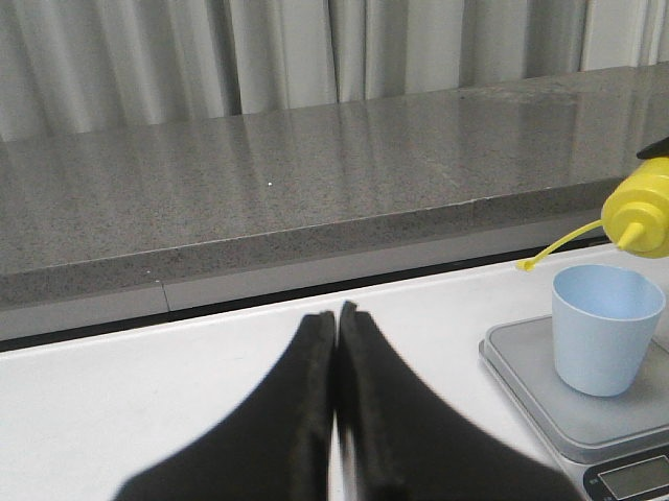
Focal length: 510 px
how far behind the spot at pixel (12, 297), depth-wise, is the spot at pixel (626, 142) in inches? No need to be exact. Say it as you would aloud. eight inches
